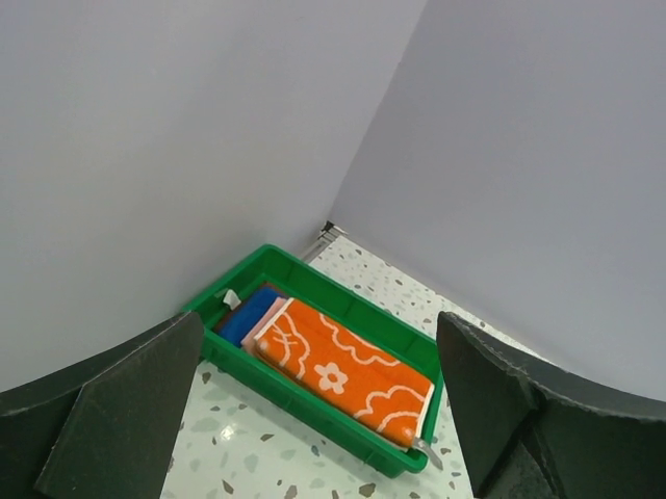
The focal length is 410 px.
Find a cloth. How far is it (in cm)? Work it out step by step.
Position in the image: (359, 378)
Edge pixels: (267, 321), (424, 418)
Size in the image = √((424 - 267)² + (418 - 321)²) = 185 px
True size ≈ 24.5 cm
Depth = focal length · true size / size in the image = 410 · 24.5 / 185 = 54.3 cm
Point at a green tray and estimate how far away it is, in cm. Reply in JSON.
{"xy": [272, 265], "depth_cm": 73.0}
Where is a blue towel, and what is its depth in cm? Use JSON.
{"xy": [239, 324], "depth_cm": 58.3}
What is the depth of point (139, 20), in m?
0.274
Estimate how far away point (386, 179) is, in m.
0.911
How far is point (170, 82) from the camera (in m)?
0.327
